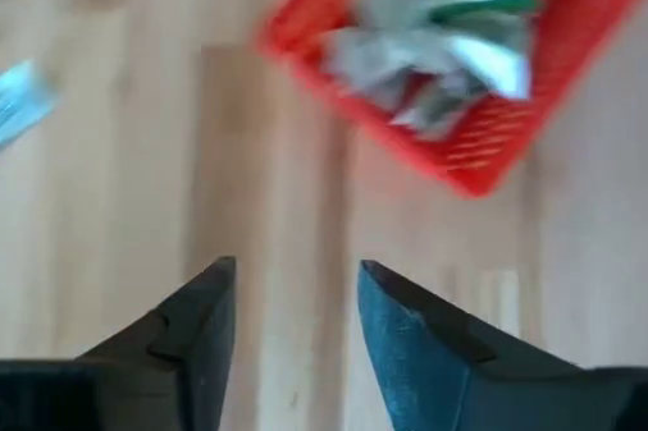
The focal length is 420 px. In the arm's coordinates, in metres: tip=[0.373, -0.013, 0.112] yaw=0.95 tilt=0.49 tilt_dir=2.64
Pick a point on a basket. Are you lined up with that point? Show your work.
Basket: pixel (591, 1)
Where the gripper would land: (300, 274)
Gap right in the image ≈ 0.137 m
Gap up in the image ≈ 0.126 m
Image right, in the arm's axes = (cos(yaw), sin(yaw)) = (cos(0.95), sin(0.95)) = (0.582, 0.813)
Image up, in the arm's axes = (-sin(yaw), cos(yaw)) = (-0.813, 0.582)
Move = gap right × image right + gap up × image up = 0.137 × (0.582, 0.813) + 0.126 × (-0.813, 0.582) = (-0.023, 0.185) m
Target = tip + move = (0.373, -0.013) + (-0.023, 0.185) = (0.350, 0.172) m
Length of the move = √((-0.023)² + 0.185²) = 0.186 m
Lined up (within 0.02 m)? 0.186 ≥ 0.02, so no
